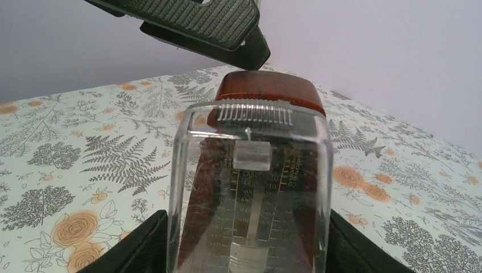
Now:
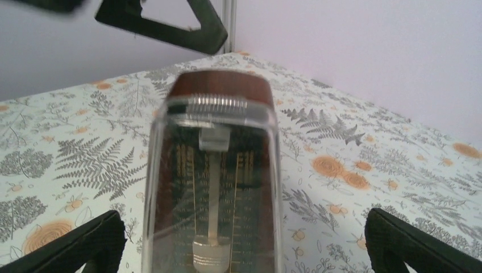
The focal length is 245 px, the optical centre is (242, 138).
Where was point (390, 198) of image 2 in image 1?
[411, 213]
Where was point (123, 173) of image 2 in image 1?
[146, 170]
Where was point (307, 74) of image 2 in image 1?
[327, 86]
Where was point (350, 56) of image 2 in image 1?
[371, 69]
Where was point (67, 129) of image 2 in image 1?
[94, 126]
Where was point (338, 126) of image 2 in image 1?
[357, 138]
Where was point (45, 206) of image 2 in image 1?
[73, 196]
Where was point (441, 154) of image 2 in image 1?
[466, 172]
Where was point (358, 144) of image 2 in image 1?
[379, 156]
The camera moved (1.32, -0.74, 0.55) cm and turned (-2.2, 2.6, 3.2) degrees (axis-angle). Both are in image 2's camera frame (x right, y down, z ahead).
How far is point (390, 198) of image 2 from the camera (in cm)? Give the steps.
Same point in image 1: (411, 213)
Lens distortion: small
Corrected for the turn = (411, 213) rotated by (2.2, -2.6, -3.2) degrees = (397, 192)
Parallax in x = 397 - 390 = 7 px, too small to triangulate
Depth by eye ≈ 31.3 cm
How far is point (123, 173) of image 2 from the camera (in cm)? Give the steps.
Same point in image 1: (146, 170)
Lens distortion: small
Corrected for the turn = (146, 170) rotated by (2.2, -2.6, -3.2) degrees = (135, 167)
Parallax in x = 135 - 123 = 12 px
Pixels from centre = 135 - 242 = -107 px
Depth = (focal length * move right - pixels from centre * move ahead) / parallax = (245 * 1.32 - (-107) * 0.55) / 12 = (323.4 - (-58.85)) / 12 = 382.25 / 12 = 31.9 cm
